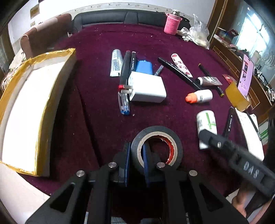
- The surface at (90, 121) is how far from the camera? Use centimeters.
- 15.1 cm or so.
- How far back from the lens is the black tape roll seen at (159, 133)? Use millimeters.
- That's 121 mm.
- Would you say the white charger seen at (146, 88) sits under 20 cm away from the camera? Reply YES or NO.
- YES
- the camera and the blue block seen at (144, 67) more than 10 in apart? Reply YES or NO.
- NO
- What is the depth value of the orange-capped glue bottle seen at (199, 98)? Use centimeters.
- The depth is 18.4 cm.
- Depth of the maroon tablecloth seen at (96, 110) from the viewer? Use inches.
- The camera is 6.4 in from the maroon tablecloth seen at (96, 110).
